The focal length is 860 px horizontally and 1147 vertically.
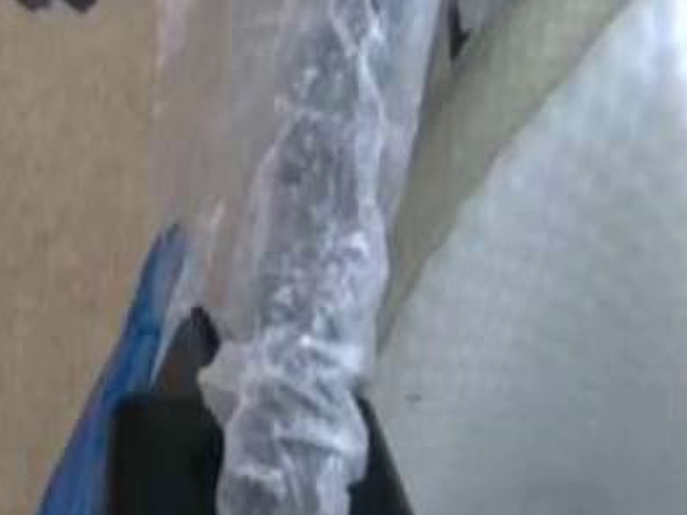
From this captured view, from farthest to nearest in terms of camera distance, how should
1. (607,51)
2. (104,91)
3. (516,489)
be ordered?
(104,91), (516,489), (607,51)

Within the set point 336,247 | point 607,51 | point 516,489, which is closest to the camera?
point 336,247

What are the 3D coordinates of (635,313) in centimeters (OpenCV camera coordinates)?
(4.5, 0.7, 14.8)

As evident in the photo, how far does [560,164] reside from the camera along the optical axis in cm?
13.4

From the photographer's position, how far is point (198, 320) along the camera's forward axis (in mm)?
121

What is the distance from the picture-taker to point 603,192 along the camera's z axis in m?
0.14

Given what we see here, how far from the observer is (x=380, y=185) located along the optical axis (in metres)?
0.11

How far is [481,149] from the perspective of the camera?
0.435 ft

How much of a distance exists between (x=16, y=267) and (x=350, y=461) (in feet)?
1.35

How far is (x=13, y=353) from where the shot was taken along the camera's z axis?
1.457 ft

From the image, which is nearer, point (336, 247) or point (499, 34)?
point (336, 247)

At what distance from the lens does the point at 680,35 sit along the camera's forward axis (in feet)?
0.43

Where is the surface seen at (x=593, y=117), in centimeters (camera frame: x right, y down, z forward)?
(3.4, -1.4, 13.2)

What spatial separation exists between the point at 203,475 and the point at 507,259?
0.186 feet

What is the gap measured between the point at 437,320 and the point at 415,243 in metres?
0.01

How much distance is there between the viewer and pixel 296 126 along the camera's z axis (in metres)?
0.11

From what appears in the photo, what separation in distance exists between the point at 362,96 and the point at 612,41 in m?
0.04

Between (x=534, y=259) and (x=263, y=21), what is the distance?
0.166 feet

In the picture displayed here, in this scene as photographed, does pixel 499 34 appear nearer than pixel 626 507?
Yes

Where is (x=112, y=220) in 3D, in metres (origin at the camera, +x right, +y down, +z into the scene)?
(-0.141, -0.018, 0.509)

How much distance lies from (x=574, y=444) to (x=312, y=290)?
7.7 cm

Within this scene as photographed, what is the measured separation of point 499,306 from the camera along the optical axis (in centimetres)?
14.3
